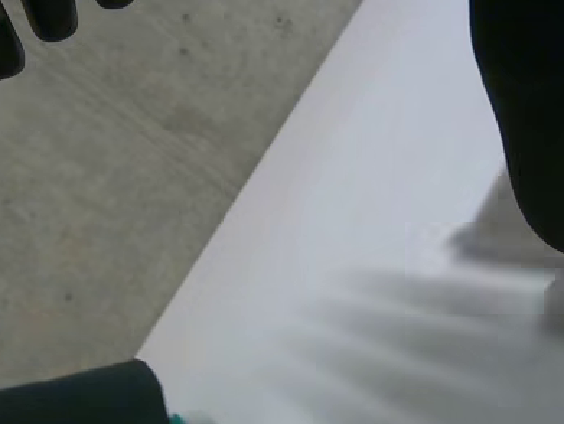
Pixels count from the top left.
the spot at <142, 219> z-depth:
637 mm
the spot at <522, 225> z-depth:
266 mm
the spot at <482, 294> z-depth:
260 mm
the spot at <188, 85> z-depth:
661 mm
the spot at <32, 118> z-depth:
587 mm
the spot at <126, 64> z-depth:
630 mm
